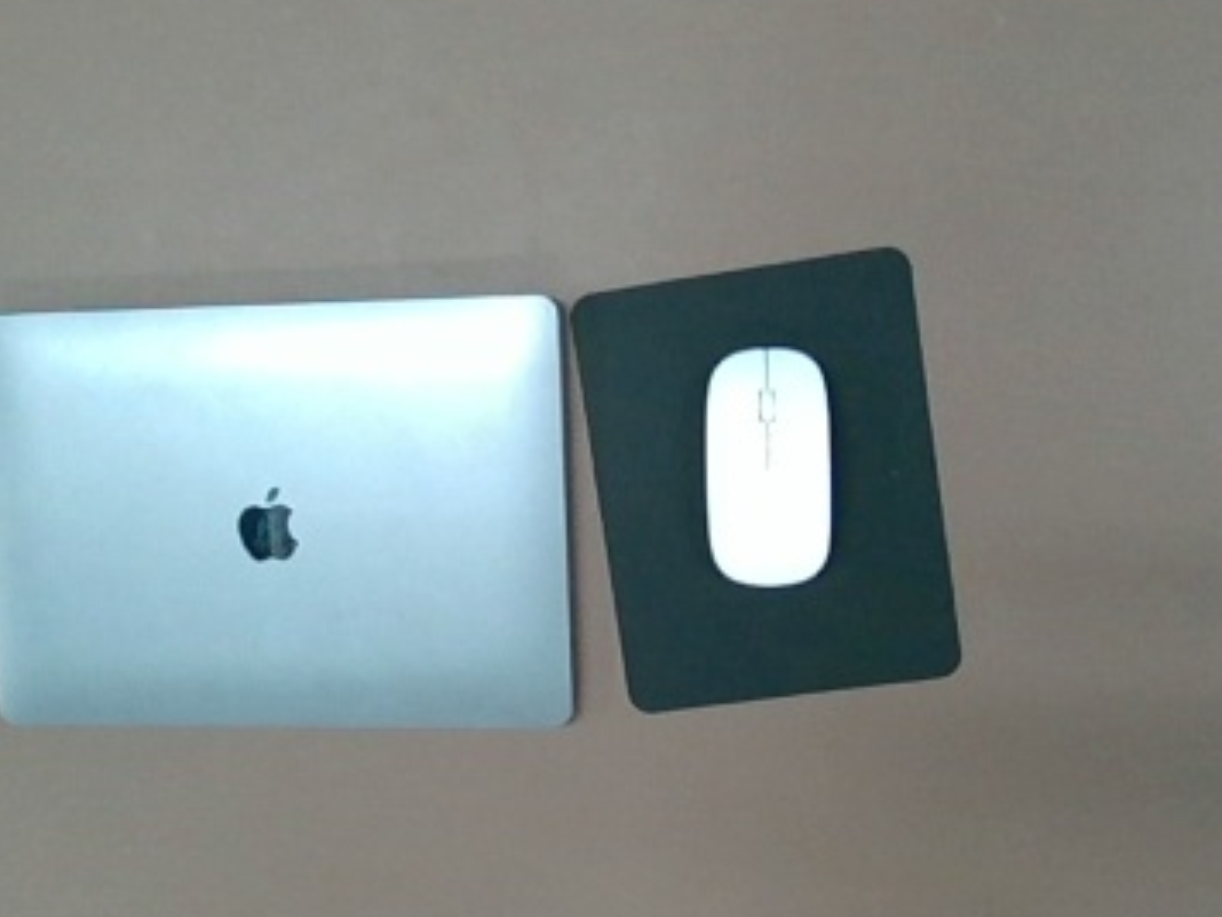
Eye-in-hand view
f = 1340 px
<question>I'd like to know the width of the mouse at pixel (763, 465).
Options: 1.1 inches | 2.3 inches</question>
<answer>2.3 inches</answer>
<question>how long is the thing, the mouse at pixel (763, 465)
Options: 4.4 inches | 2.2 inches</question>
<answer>4.4 inches</answer>
